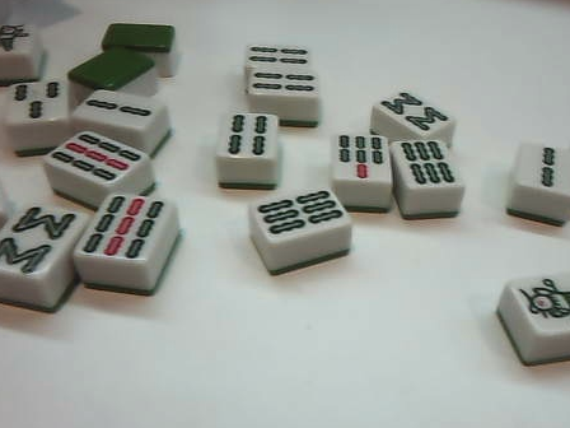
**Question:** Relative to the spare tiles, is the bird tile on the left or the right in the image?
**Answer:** Right.

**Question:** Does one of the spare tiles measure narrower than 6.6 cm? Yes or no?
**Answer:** Yes.

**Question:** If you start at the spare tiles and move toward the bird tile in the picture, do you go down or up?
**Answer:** Down.

